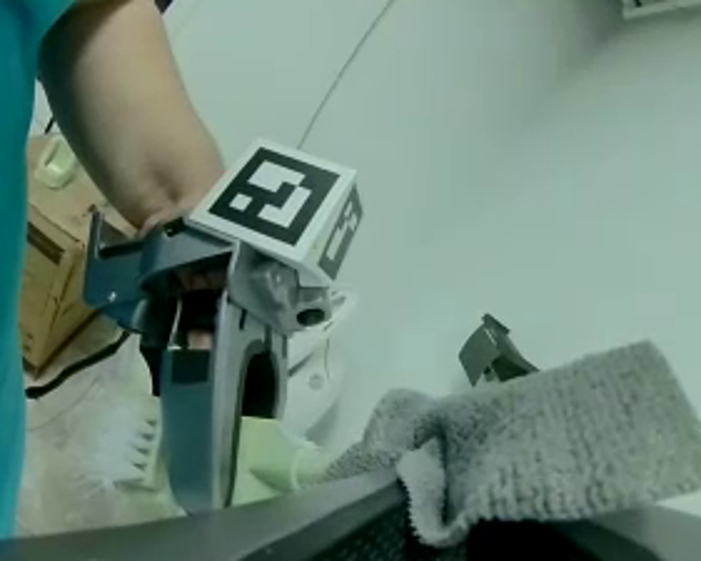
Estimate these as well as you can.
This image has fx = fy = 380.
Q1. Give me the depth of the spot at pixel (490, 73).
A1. 1.53 m

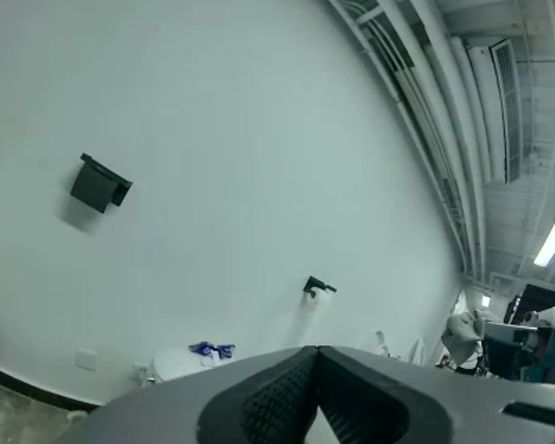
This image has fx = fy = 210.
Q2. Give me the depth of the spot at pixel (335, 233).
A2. 1.24 m

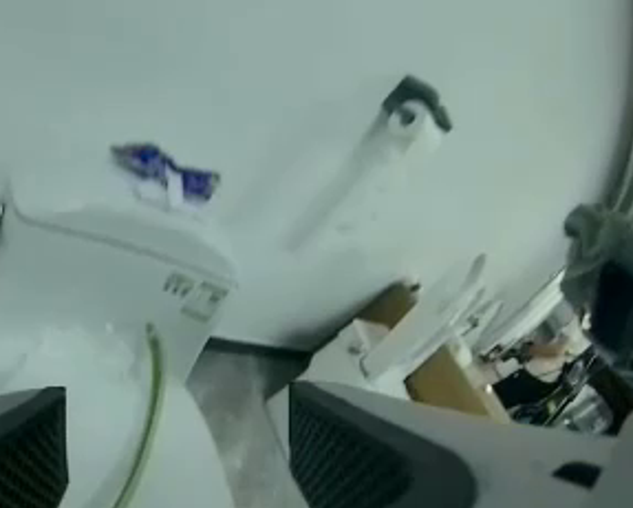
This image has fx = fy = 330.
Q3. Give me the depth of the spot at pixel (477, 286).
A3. 1.29 m

